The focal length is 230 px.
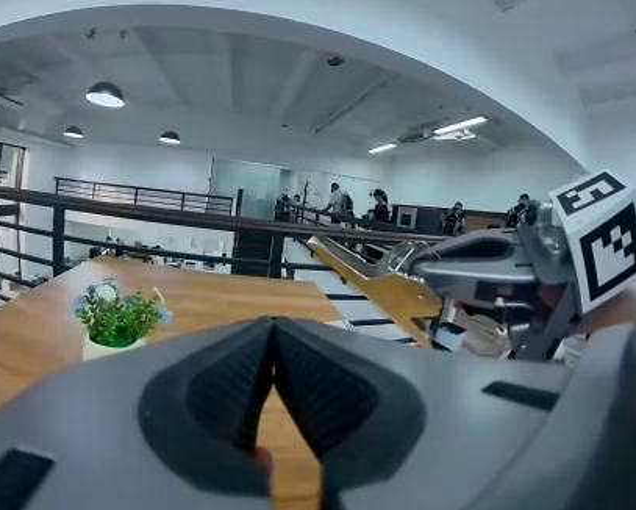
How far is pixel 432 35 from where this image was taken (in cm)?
114.6

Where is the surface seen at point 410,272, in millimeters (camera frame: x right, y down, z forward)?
(82, 18, 215)

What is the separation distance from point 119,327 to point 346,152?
6.01 meters

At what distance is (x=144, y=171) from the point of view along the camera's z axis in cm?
449.6

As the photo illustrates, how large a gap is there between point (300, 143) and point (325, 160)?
762 millimetres

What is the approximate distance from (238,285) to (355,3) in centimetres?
169.9

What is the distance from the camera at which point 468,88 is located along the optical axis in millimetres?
1353

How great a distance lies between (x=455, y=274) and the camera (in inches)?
7.32

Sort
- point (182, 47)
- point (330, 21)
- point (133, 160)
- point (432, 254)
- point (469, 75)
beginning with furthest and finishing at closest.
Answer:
1. point (133, 160)
2. point (182, 47)
3. point (469, 75)
4. point (330, 21)
5. point (432, 254)

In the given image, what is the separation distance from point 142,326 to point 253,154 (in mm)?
5454

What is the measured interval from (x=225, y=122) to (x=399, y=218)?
448.7cm

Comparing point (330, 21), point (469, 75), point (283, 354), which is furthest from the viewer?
point (469, 75)

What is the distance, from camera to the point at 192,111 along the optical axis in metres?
4.29

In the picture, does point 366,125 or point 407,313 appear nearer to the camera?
point 407,313

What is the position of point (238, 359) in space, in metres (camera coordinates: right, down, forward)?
(-0.028, 0.039, 0.083)

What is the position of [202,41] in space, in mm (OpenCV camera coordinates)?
(-1617, -3151, 2283)

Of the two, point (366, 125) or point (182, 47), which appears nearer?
point (182, 47)

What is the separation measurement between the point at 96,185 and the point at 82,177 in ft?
1.65

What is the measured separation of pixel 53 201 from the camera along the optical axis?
759mm

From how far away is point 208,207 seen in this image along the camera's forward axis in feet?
17.53

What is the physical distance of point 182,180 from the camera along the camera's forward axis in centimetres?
491.4

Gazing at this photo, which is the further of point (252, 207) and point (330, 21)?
point (252, 207)

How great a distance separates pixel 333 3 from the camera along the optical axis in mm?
892
